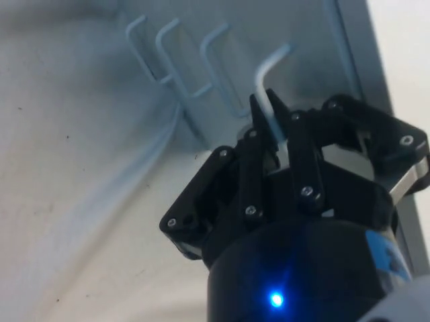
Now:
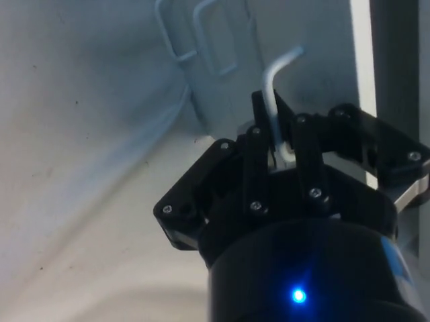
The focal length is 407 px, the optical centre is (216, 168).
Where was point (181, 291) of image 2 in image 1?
[203, 306]
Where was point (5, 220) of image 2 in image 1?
[14, 258]
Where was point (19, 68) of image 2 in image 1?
[4, 113]
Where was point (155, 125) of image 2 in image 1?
[150, 147]
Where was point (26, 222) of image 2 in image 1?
[35, 258]
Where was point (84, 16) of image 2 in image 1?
[60, 53]
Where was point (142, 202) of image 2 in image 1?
[148, 224]
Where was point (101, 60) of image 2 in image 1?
[85, 93]
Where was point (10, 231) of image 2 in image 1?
[21, 269]
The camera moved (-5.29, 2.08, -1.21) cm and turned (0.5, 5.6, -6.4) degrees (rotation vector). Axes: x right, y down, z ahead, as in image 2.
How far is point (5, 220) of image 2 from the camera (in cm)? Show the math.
Same point in image 1: (14, 258)
Lens distortion: small
Corrected for the turn = (14, 258) rotated by (-0.5, -5.6, 6.4) degrees = (-48, 240)
Parallax in x = -48 − 5 = -53 px
Pixels from centre = -48 − 216 = -264 px
Depth = (focal length × move right − pixels from centre × move ahead) / parallax = (407 × (-5.29) − (-264) × (-1.21)) / (-53) = (-2153.03 − 319.44) / (-53) = -2472.47 / (-53) = 46.7 cm
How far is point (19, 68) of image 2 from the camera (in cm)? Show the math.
Same point in image 1: (4, 113)
Lens distortion: small
Corrected for the turn = (4, 113) rotated by (-0.5, -5.6, 6.4) degrees = (-41, 87)
Parallax in x = -41 − 19 = -60 px
Pixels from centre = -41 − 216 = -257 px
Depth = (focal length × move right − pixels from centre × move ahead) / parallax = (407 × (-5.29) − (-257) × (-1.21)) / (-60) = (-2153.03 − 310.97) / (-60) = -2464 / (-60) = 41.1 cm
